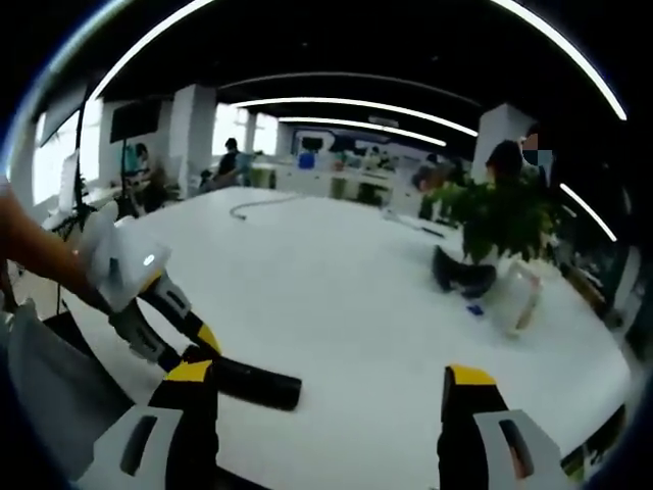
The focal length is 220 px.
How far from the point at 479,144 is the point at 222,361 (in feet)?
12.496

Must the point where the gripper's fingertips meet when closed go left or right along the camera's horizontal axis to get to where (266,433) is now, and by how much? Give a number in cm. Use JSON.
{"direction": "left", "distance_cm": 7.4}

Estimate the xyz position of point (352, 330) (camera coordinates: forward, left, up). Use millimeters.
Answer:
(322, -38, -105)

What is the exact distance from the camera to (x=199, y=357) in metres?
0.206

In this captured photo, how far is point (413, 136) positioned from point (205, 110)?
4.099 m

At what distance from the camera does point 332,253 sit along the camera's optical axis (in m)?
0.546

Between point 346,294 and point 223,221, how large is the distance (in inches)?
20.40

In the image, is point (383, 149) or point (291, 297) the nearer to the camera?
point (291, 297)

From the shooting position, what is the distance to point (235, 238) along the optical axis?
55.9 cm

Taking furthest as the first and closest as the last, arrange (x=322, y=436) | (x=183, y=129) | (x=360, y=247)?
1. (x=183, y=129)
2. (x=360, y=247)
3. (x=322, y=436)

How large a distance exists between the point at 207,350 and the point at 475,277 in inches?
21.59

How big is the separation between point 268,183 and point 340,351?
282.0cm

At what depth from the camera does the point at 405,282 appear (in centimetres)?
46.8

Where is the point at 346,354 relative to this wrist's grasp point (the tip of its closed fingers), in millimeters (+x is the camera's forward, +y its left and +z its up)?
(150, -14, -72)

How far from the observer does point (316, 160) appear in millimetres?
2961

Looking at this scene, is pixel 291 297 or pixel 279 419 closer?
pixel 279 419

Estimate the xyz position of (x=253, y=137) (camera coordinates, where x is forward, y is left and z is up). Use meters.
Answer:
(4.025, 1.668, 2.808)

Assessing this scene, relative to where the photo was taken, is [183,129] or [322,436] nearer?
[322,436]

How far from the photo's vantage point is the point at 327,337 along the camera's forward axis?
0.303 meters

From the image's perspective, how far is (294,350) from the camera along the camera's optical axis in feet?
0.895

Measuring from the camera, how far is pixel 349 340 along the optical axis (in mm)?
302

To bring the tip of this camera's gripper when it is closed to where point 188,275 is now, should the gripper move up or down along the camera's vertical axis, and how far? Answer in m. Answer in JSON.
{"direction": "up", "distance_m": 0.030}

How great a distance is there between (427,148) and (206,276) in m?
4.692

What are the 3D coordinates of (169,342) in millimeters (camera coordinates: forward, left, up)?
(229, 223, -113)

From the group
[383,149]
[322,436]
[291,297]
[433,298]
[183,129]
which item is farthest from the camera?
[383,149]

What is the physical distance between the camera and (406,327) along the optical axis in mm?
338

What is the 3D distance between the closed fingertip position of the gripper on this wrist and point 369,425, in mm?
142
